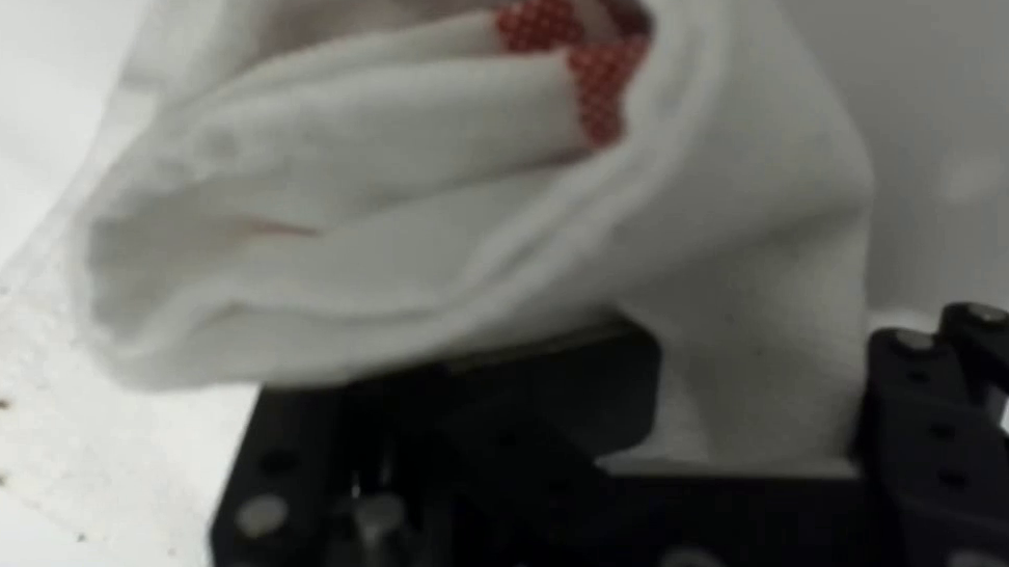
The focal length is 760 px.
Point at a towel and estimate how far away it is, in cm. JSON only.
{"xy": [480, 130], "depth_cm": 12.5}
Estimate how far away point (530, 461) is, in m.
0.091
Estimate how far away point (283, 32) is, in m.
0.134
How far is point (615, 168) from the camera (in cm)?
12.4
